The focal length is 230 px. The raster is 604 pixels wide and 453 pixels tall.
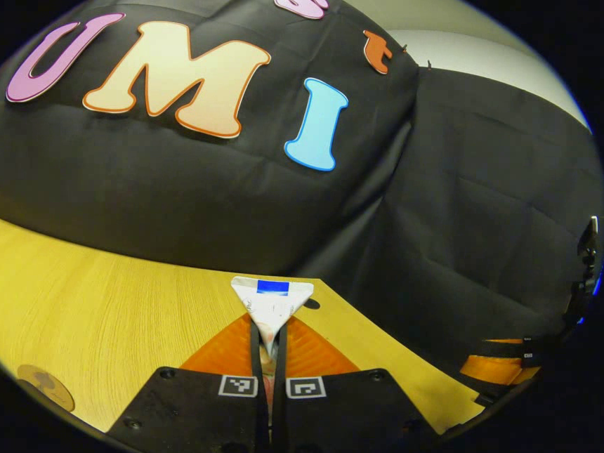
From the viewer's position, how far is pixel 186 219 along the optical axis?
1.440 ft

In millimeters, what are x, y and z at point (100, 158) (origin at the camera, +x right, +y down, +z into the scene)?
(-378, -152, 282)

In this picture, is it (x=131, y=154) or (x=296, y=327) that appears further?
(x=131, y=154)

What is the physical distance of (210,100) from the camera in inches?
14.53

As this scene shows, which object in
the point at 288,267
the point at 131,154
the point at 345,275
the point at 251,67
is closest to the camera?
the point at 131,154

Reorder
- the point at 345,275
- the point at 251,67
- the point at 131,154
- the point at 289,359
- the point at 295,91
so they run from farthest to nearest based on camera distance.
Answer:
the point at 345,275 > the point at 295,91 > the point at 251,67 > the point at 131,154 > the point at 289,359

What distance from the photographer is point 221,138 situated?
42.0 cm

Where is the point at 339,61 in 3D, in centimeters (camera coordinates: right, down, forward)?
(13.6, -56.4, 50.2)

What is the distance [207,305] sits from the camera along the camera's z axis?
0.361 meters

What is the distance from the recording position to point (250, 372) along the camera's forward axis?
0.073m

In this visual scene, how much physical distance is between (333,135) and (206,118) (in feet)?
1.117

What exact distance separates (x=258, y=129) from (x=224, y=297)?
16.50 inches

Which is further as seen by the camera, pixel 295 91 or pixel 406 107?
pixel 406 107

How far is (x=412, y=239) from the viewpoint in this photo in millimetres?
723

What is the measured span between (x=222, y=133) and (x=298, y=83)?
0.825 ft

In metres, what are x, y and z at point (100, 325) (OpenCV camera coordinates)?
(-0.265, 0.155, 0.180)

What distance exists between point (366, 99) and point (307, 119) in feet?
0.907

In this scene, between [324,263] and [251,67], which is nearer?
[251,67]

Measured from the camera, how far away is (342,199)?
681mm

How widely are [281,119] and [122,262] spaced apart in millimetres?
508

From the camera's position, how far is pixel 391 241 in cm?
78.4

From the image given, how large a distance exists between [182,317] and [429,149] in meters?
0.918

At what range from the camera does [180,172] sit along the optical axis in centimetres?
39.5
